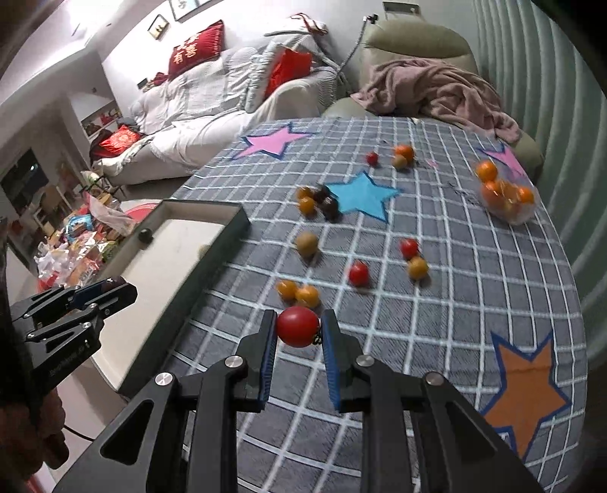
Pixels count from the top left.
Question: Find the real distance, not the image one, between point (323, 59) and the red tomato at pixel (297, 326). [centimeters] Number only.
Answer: 168.4

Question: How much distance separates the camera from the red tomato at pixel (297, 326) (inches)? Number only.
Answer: 4.3

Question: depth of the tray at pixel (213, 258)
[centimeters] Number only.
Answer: 27.3

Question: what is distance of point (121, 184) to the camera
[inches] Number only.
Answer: 78.3

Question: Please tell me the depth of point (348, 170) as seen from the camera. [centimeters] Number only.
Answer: 37.7

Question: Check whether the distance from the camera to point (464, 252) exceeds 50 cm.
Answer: No.

